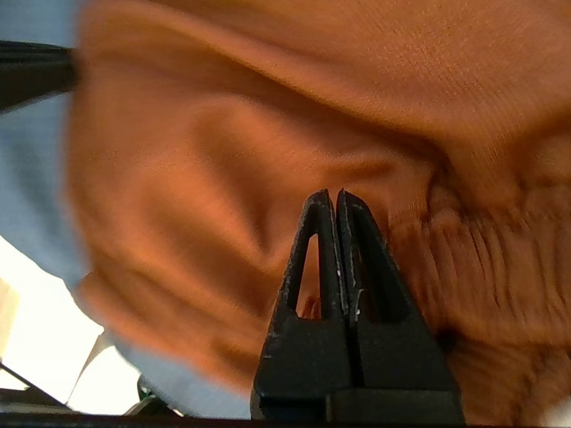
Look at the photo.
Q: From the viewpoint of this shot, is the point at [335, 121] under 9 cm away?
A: no
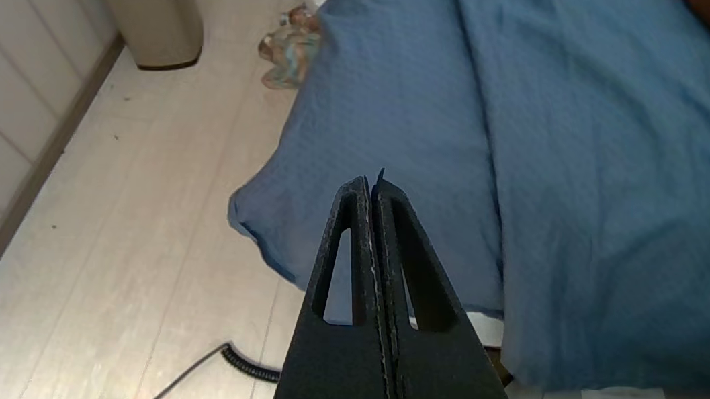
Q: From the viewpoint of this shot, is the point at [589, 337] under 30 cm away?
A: no
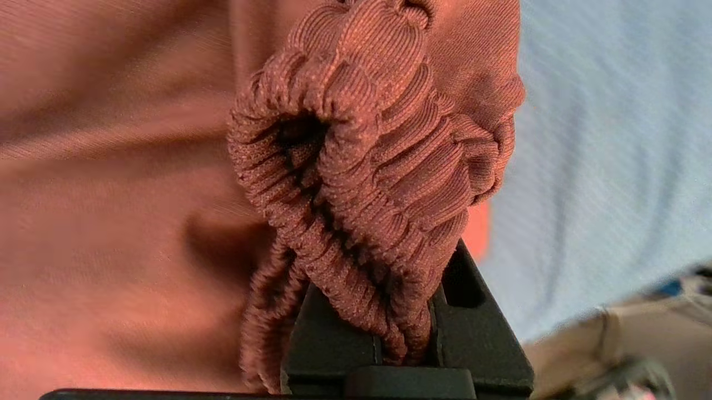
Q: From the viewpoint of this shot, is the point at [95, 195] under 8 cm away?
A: no
